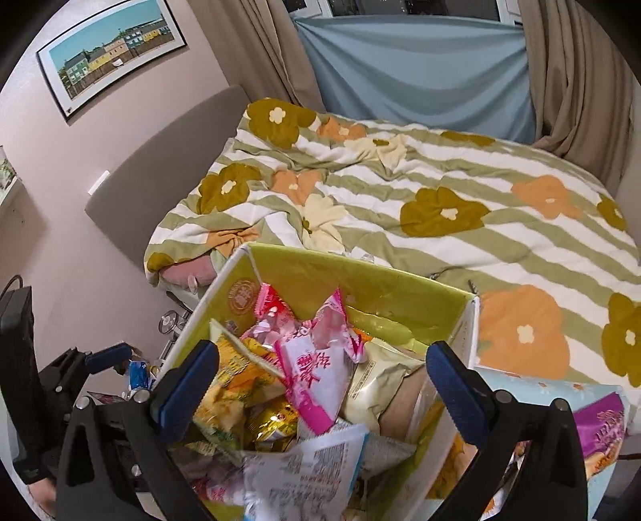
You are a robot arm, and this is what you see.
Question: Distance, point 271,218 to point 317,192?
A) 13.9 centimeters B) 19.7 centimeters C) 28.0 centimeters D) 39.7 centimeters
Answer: B

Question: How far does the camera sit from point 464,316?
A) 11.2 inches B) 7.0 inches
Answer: B

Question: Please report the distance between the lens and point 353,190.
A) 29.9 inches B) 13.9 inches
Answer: A

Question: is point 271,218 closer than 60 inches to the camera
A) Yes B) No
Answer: A

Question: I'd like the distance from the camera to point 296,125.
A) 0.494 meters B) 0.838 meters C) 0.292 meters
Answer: B

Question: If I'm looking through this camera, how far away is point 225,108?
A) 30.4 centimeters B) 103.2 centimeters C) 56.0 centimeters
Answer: B

